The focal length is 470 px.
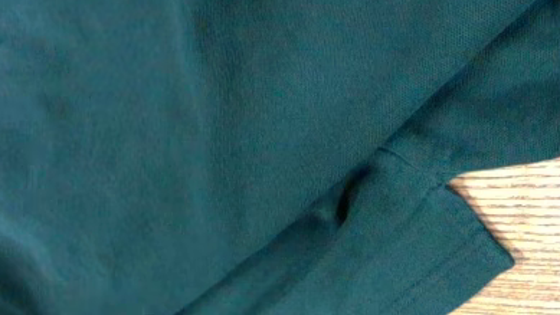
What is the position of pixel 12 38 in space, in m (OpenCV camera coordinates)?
(-0.148, -0.067, 0.284)

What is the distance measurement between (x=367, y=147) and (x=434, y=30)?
55 millimetres

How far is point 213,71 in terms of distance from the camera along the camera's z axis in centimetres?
22.4

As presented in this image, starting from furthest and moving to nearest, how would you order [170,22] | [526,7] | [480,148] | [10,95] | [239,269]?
[10,95] → [239,269] → [170,22] → [480,148] → [526,7]

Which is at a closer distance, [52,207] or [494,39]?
[494,39]

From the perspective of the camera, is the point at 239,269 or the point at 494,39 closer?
the point at 494,39

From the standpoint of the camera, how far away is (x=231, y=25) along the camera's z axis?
212mm

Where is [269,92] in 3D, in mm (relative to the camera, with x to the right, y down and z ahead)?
(-4, -29, 212)

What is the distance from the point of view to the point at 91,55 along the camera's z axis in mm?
258

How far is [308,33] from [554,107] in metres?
0.100

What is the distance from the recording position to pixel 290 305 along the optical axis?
0.798 feet

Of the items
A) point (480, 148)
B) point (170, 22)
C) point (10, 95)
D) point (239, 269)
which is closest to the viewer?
point (480, 148)

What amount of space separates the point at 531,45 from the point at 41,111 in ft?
0.864

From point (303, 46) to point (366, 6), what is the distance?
0.105 feet

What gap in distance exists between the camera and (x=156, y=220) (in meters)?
0.270

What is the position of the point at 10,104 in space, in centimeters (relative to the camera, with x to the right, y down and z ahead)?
(-15.9, -3.2, 30.2)

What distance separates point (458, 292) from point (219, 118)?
137 millimetres

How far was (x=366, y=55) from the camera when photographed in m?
0.186

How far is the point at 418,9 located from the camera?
17.2cm

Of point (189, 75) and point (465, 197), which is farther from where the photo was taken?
point (189, 75)

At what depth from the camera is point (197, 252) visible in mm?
262

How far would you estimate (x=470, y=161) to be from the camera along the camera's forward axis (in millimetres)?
178

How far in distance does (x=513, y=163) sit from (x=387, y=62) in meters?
0.063
